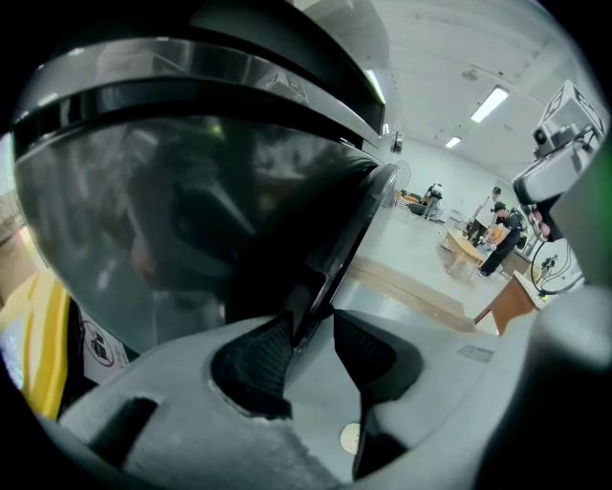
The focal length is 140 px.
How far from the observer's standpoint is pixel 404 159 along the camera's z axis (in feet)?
14.044

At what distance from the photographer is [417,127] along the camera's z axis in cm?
321.2

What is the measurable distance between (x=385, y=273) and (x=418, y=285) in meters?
0.383

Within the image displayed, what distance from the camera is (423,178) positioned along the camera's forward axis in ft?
13.823

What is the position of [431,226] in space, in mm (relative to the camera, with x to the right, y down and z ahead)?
(3624, -493, 3527)

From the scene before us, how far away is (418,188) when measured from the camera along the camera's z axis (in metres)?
4.467

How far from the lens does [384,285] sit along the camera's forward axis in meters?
1.116

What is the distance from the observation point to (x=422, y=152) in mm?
3897

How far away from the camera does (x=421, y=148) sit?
3.865 meters

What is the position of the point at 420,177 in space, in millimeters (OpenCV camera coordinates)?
(4042, -2397, 4255)

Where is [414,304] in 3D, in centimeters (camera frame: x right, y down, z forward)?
(83.2, 49.3, 94.8)

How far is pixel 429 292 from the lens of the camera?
114.5cm

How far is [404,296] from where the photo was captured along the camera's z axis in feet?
3.376

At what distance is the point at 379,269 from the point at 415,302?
1.557ft
